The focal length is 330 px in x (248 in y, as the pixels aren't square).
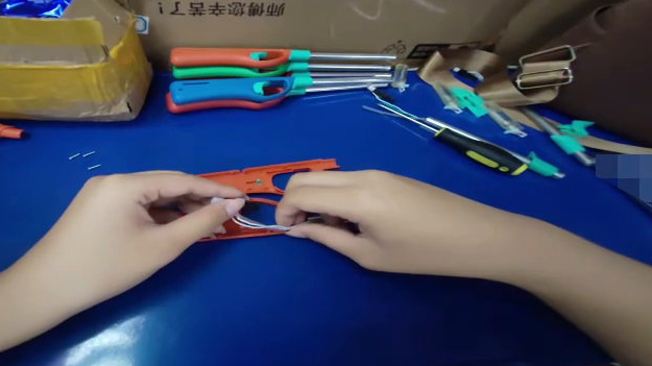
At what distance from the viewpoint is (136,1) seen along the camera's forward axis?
260 millimetres

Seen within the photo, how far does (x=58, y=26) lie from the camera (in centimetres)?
16.6

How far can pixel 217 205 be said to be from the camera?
208 mm

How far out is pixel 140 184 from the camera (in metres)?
0.169

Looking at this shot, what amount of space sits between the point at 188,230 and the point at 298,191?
0.077 metres

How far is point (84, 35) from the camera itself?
0.177 meters

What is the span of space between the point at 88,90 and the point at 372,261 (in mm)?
268

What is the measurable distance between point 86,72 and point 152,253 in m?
0.187

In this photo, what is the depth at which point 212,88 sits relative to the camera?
1.003 ft

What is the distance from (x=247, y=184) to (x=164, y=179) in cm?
10.4

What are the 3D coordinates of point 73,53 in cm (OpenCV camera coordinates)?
(-17.6, -12.0, 18.9)

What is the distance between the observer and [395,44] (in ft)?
1.377

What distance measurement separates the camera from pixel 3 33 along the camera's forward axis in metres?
0.159

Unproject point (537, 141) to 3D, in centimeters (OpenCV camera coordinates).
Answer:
(21.6, -6.4, 42.6)

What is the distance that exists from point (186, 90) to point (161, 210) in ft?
0.547

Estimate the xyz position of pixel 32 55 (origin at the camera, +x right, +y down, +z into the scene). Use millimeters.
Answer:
(-204, -117, 180)

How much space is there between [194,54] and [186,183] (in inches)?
8.42

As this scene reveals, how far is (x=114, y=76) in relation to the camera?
0.229 m
